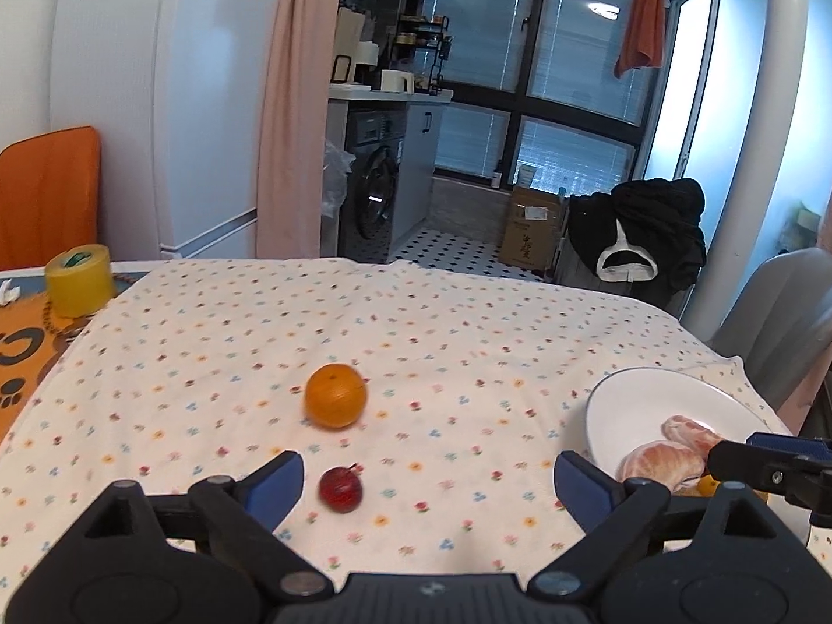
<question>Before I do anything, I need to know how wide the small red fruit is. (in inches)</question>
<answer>1 inch</answer>
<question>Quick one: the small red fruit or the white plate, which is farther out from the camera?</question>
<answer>The white plate</answer>
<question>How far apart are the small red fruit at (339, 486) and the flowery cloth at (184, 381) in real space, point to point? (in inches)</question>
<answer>6 inches</answer>
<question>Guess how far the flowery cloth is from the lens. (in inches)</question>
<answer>12 inches</answer>
